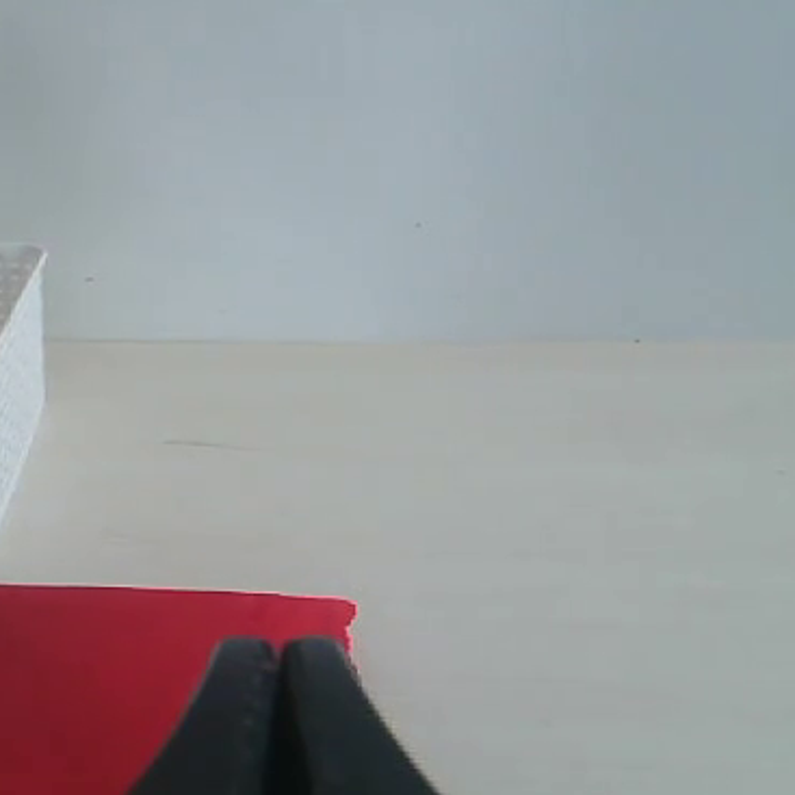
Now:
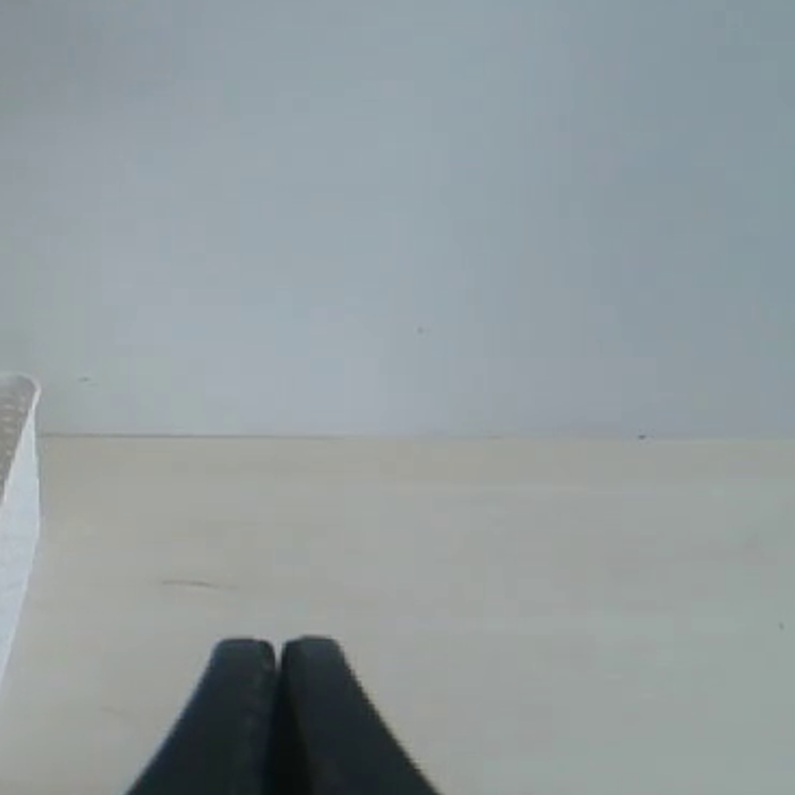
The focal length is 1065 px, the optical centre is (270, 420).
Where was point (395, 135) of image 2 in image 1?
[391, 15]
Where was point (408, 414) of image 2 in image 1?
[406, 317]
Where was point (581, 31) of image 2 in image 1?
out of view
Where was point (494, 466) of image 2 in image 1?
[492, 361]
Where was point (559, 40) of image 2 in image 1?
out of view
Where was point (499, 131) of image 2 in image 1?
[490, 10]
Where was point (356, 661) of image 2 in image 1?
[358, 499]
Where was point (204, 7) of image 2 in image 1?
out of view
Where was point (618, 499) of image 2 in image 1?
[615, 383]
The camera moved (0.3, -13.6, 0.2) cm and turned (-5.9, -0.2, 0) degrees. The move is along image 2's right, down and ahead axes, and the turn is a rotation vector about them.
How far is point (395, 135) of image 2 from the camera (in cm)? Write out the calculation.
In image 1: (391, 15)
Lens distortion: small
With the camera's turn undone = (391, 15) rotated by (5.9, 0.2, 0) degrees = (400, -116)
Parallax in y = -116 - 135 = -251 px
Pixels from centre = -116 - 420 = -536 px
Depth = (focal length * move down - pixels from centre * move ahead) / parallax = (1065 * (-13.6) - (-536) * 0.2) / (-251) = (-14484 - (-107.2)) / (-251) = -14376.8 / (-251) = 57.3 cm
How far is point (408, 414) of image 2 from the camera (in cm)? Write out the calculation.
In image 1: (406, 317)
Lens distortion: small
With the camera's turn undone = (406, 317) rotated by (5.9, 0.2, 0) degrees = (412, 205)
Parallax in y = 205 - 414 = -209 px
Pixels from centre = 205 - 420 = -215 px
Depth = (focal length * move down - pixels from centre * move ahead) / parallax = (1065 * (-13.6) - (-215) * 0.2) / (-209) = (-14484 - (-43)) / (-209) = -14441 / (-209) = 69.1 cm
